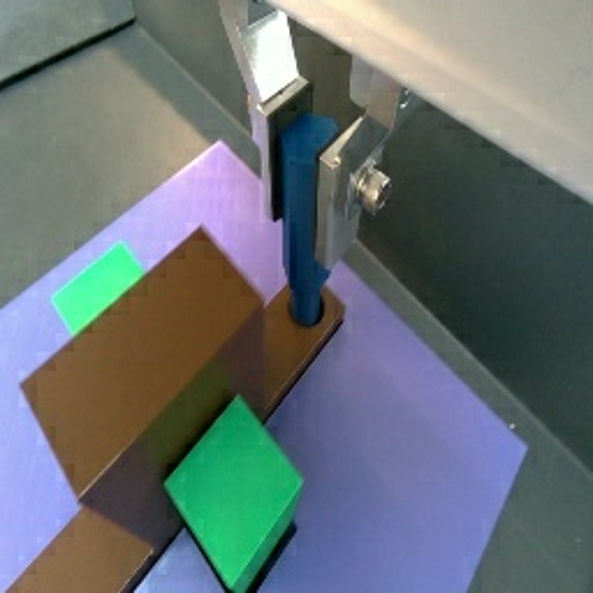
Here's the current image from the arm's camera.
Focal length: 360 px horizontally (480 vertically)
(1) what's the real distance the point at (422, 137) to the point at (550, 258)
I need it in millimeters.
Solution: Best guess: 93 mm.
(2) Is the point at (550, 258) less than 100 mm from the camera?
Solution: No.
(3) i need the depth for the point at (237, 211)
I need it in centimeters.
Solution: 22.8 cm or so.
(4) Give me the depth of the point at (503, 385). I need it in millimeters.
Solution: The depth is 248 mm.
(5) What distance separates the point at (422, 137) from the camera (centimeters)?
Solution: That's 23.7 cm.
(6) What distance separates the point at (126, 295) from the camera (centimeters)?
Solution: The camera is 10.5 cm from the point at (126, 295).
